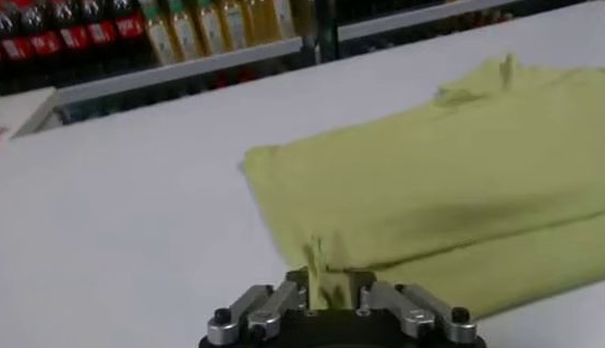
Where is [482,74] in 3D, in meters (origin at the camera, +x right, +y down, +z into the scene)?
(0.263, -0.144, 0.524)

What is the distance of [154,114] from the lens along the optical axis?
0.57 metres

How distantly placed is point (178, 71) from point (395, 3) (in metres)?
0.72

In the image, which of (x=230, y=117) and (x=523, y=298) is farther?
(x=230, y=117)

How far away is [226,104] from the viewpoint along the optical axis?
572 mm

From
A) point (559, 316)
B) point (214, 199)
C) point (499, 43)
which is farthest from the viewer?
point (499, 43)

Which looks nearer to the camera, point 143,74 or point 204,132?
point 204,132

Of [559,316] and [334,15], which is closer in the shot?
[559,316]

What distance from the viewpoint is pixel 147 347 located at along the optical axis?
0.789 ft

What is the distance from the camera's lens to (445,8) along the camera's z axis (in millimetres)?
1203

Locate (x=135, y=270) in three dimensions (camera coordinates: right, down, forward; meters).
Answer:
(-0.142, 0.082, 0.303)

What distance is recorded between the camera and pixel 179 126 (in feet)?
1.74

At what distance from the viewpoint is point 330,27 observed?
1045mm

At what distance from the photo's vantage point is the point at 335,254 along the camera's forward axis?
27.7 centimetres

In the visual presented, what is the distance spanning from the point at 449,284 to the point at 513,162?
0.16 metres

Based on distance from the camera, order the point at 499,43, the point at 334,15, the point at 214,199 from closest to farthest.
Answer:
1. the point at 214,199
2. the point at 499,43
3. the point at 334,15

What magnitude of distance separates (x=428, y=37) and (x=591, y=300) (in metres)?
1.39

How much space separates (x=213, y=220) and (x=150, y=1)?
885 mm

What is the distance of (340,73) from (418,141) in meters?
0.26

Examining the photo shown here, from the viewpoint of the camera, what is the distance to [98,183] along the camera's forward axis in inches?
16.81

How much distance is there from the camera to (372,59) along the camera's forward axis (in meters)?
0.65

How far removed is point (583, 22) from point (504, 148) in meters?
0.52

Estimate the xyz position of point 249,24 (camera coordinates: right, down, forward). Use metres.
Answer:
(-0.159, -0.443, 1.090)
